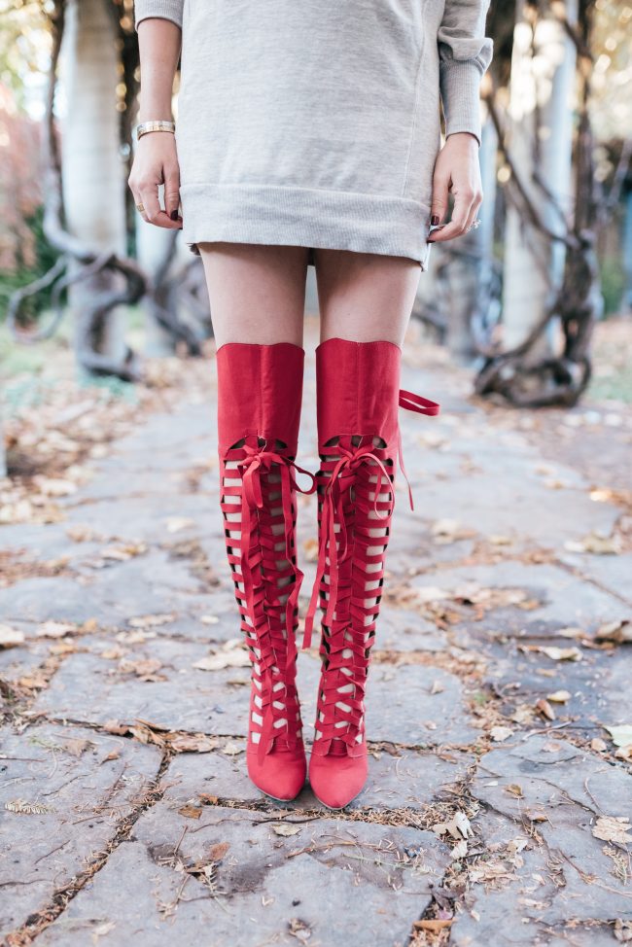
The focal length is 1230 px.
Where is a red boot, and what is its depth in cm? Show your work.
Pixel: (353, 544)
Endpoints: (333, 805), (365, 342)
Size in pixels = sqrt((365 - 333)**2 + (805 - 342)**2) = 464 px
Actual size ~ 66.0 cm
Distance = focal length * actual size / size in pixels = 1230 * 66.0 / 464 = 175.0 cm
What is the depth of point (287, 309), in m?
1.711
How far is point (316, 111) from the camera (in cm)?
160.1
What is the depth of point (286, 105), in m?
1.598
